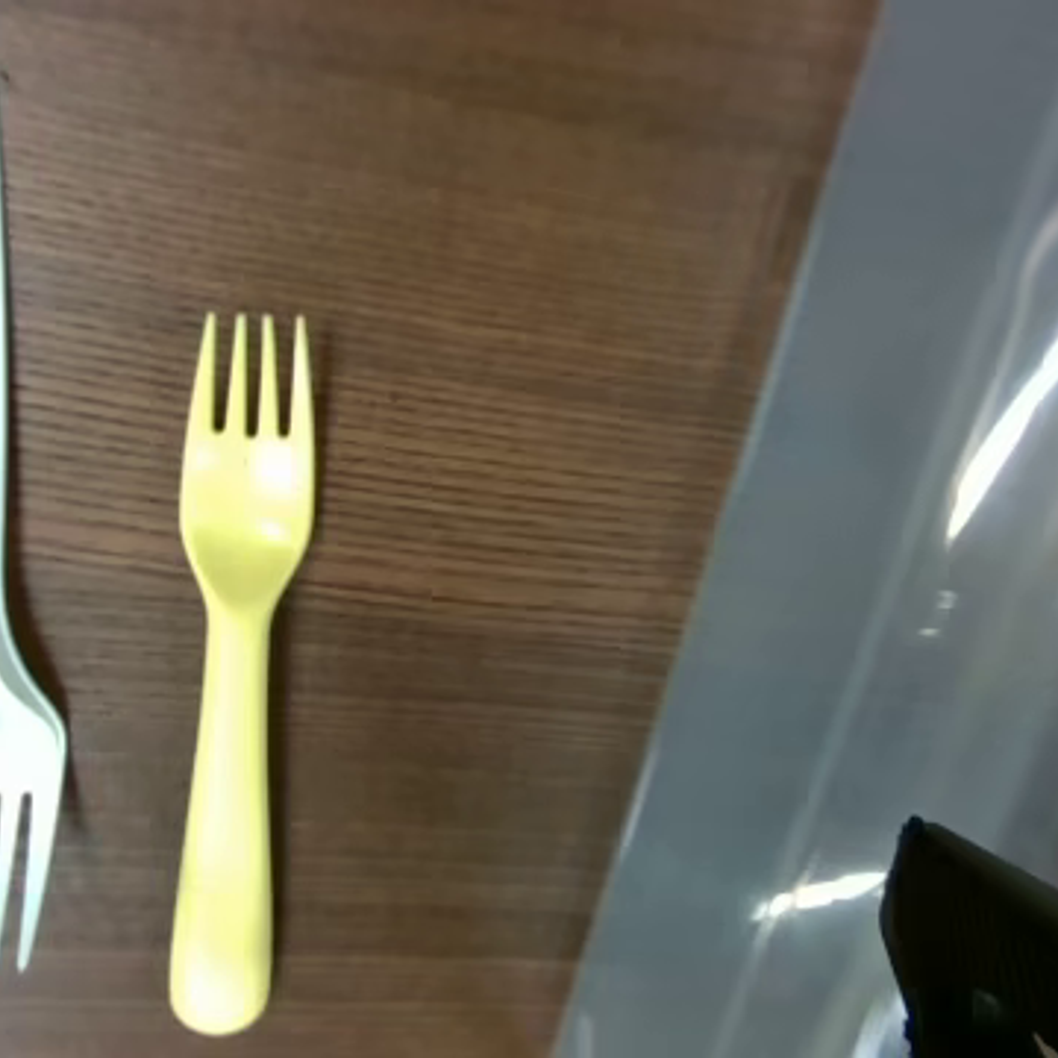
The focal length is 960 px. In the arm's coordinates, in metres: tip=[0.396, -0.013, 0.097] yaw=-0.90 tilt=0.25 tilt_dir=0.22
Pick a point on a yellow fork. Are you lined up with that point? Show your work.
Yellow fork: at (245, 504)
Where the gripper would land: (372, 578)
Gap right in the image: about -0.025 m
Gap up in the image: about 0.017 m
Image right, in the arm's axes = (cos(yaw), sin(yaw)) = (cos(-0.90), sin(-0.90)) = (0.622, -0.783)
Image up, in the arm's axes = (-sin(yaw), cos(yaw)) = (0.783, 0.622)
Move = gap right * image right + gap up * image up = -0.025 * (0.622, -0.783) + 0.017 * (0.783, 0.622) = (-0.002, 0.030) m
Goal = tip + move = (0.396, -0.013) + (-0.002, 0.030) = (0.394, 0.017) m
Length of the move = sqrt((-0.002)^2 + 0.030^2) = 0.030 m
Lined up (within 0.02 m)? 0.030 >= 0.02, so no
